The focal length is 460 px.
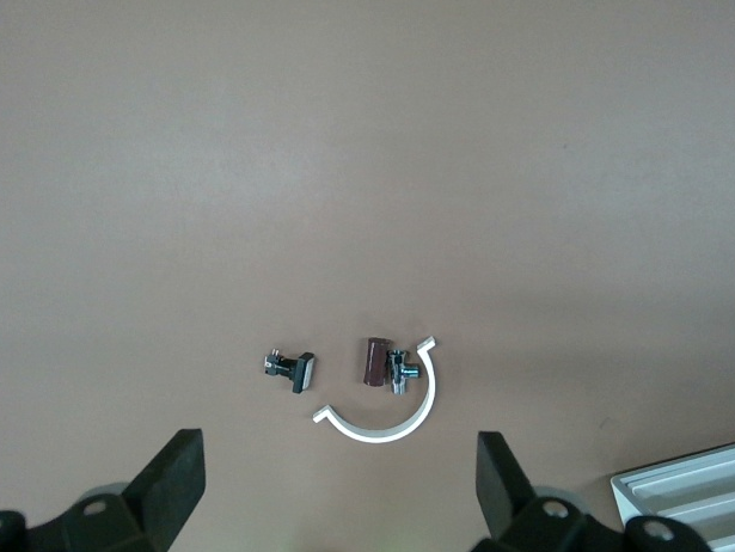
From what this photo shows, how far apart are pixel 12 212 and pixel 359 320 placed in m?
0.50

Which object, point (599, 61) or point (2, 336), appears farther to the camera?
point (2, 336)

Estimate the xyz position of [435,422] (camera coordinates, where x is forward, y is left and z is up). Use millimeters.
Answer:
(649, -96, -206)

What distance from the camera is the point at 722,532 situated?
56.9 centimetres

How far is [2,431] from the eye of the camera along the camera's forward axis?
671 millimetres

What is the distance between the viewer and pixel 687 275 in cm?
61.6

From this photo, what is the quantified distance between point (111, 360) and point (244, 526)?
0.31 meters

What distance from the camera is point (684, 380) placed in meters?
0.63

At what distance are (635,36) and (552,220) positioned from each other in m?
0.25

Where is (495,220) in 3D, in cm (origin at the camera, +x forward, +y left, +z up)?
(61.6, -17.0, 7.4)

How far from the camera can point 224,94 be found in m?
0.61

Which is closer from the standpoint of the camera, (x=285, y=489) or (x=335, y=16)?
(x=335, y=16)

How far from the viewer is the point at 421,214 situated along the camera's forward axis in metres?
0.62

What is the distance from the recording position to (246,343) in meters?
0.65

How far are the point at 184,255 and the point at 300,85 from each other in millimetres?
275

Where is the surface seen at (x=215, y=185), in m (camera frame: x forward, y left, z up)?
(0.622, 0.203, 0.121)

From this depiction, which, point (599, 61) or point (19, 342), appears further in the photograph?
point (19, 342)

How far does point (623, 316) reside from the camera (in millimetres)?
625

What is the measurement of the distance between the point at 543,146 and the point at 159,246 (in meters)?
0.53

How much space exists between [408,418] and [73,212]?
543mm

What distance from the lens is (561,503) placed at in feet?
0.34
